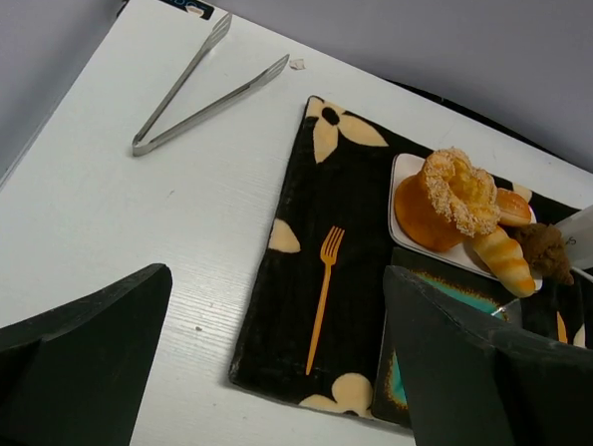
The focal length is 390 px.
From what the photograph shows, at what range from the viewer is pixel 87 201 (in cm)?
44.2

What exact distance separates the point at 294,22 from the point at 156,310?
24.25 inches

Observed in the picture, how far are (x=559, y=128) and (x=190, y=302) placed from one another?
2.338 feet

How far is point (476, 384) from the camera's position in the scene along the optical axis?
7.6cm

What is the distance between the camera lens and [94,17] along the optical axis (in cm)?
54.8

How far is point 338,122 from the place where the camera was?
22.59 inches

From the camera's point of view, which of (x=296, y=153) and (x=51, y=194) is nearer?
(x=51, y=194)

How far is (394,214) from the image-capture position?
0.523 meters

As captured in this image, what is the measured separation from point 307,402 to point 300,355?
0.049 m

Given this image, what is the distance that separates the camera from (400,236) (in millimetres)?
508

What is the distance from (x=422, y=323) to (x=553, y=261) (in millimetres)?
534

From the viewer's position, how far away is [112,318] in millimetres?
103

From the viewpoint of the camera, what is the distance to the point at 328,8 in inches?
24.01

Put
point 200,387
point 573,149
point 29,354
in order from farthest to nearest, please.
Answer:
point 573,149
point 200,387
point 29,354

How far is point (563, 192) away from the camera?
0.713 metres

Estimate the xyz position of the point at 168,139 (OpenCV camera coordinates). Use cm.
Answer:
(-16.6, -10.8, 50.5)

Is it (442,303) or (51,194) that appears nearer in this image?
(442,303)

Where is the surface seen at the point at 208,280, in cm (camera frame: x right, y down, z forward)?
(-10.1, 6.7, 44.8)

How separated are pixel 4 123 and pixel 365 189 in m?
0.447

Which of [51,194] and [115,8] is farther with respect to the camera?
[115,8]

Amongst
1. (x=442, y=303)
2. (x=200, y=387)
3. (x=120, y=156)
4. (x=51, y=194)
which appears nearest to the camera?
(x=442, y=303)

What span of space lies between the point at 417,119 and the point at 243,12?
335 mm

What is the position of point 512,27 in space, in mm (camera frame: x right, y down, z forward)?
(319, -288, 581)
